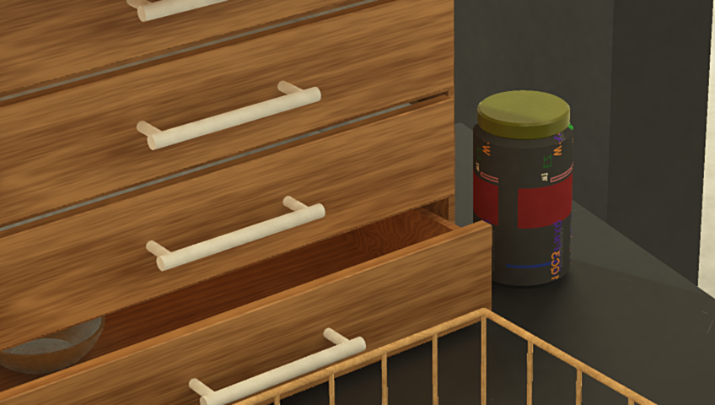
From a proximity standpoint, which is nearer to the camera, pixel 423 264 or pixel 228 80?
pixel 228 80

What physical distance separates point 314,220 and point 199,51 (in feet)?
0.600

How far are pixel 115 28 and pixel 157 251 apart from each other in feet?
0.556

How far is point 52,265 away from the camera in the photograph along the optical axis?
1360 mm

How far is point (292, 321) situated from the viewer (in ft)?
4.756

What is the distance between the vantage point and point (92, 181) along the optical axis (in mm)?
1357

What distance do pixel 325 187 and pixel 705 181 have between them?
242.0 centimetres

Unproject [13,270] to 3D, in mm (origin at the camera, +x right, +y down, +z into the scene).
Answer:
(-239, 47, 1341)

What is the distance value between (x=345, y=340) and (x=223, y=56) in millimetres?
235

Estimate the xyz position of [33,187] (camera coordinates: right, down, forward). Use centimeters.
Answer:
(-22.3, -1.0, 132.9)

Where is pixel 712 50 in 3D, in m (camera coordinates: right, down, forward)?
(0.819, -0.352, 4.470)

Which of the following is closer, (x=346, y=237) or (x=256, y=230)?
(x=256, y=230)

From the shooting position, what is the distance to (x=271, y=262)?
1.677m

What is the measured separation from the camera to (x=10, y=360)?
1.480 m

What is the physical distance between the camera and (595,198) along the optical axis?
9.630 ft

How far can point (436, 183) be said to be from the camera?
1560 mm

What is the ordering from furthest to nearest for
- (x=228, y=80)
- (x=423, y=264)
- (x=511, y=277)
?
(x=511, y=277) → (x=423, y=264) → (x=228, y=80)

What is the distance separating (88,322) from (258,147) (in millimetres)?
217

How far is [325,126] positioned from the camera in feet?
4.874

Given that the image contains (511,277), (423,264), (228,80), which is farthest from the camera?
(511,277)

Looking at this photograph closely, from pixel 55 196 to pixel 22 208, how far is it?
0.085 feet

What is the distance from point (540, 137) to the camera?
1.583 metres
